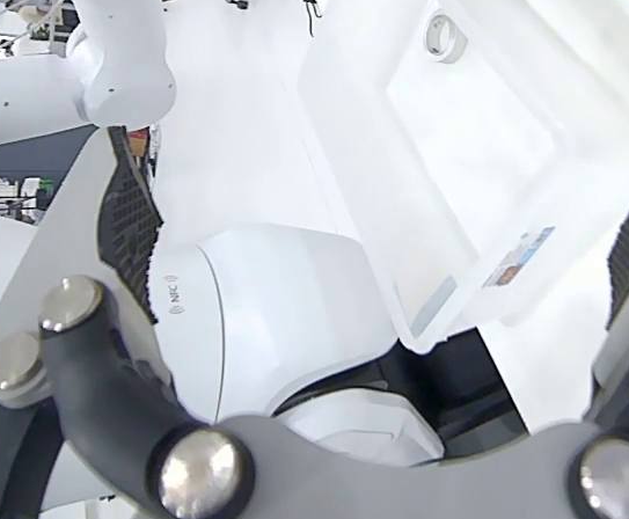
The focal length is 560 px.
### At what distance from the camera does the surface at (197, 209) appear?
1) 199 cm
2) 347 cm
2)

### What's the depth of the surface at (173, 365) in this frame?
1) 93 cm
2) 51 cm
2)

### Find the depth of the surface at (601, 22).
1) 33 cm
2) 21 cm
1)

